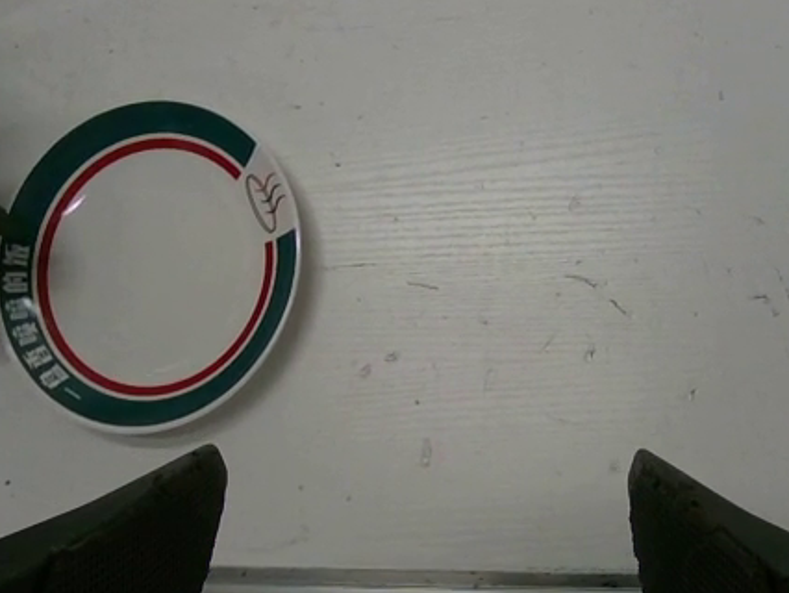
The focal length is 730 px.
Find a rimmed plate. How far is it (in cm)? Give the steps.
Location: (147, 295)
Edges: (61, 404), (234, 126)
Apparent span = √((234 - 61)² + (404 - 126)²) = 327 px
Real span ≈ 17.7 cm
Depth = focal length × real span / apparent span = 730 × 17.7 / 327 = 39.5 cm
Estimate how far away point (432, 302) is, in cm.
37.0
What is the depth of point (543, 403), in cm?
35.5
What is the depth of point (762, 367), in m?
0.339
